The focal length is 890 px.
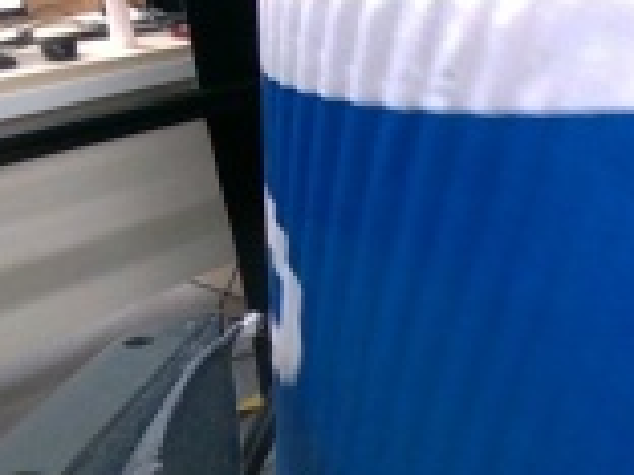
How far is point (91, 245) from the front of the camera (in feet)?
5.973

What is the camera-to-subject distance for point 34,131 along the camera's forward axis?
1260 mm

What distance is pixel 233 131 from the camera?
1.468 meters

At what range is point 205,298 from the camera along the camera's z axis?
6.929ft

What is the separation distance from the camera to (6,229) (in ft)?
5.569

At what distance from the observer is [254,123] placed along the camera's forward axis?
1.463m
